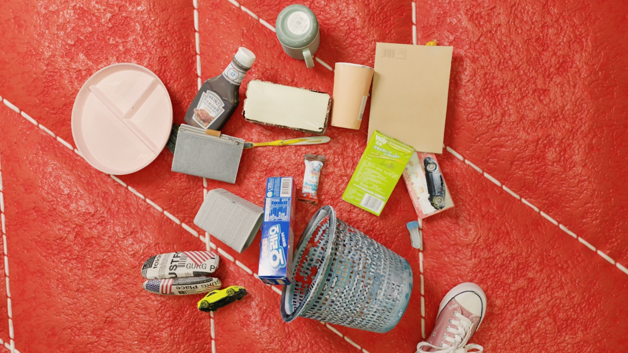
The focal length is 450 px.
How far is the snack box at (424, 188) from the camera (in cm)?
91.5
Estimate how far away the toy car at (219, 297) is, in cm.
94.0
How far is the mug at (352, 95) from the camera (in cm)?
89.3
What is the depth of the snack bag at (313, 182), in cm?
92.6
